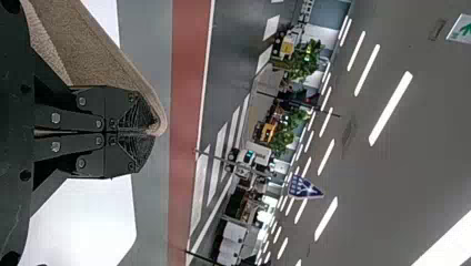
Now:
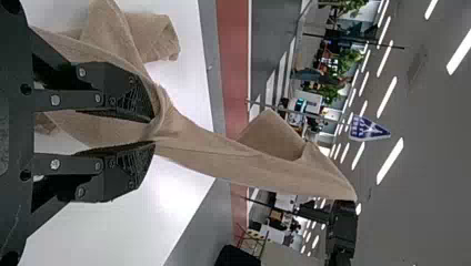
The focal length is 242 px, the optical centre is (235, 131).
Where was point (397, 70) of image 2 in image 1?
[334, 134]
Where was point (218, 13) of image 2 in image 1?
[173, 69]
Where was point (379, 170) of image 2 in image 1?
[317, 227]
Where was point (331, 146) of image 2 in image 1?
[279, 197]
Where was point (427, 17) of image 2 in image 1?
[356, 94]
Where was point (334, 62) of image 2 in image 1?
[285, 118]
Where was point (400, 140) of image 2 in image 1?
[335, 199]
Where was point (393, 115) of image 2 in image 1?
[331, 175]
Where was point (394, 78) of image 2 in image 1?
[333, 140]
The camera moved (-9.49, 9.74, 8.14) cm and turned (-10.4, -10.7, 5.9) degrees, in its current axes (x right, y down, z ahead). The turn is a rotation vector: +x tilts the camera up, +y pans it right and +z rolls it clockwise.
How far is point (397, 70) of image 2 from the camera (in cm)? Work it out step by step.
In image 1: (334, 134)
Lens distortion: small
With the camera's turn undone = (334, 134) rotated by (10.4, 10.7, -5.9) degrees = (392, 74)
Disparity in x = 392 - 397 = -5 px, too small to triangulate
Estimated depth: about 622.0 cm
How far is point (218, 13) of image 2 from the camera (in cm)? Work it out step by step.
In image 1: (173, 69)
Lens distortion: small
With the camera's turn undone = (173, 69) rotated by (10.4, 10.7, -5.9) degrees = (209, 27)
Disparity in y = 27 - 13 = 14 px
Pixels from centre = 27 - 131 = -104 px
Depth = (focal length * move down - pixels from centre * move ahead) / disparity = (242 * 9.74 - (-104) * 8.14) / 14 = (2357.08 - (-846.56)) / 14 = 3203.64 / 14 = 228.8 cm
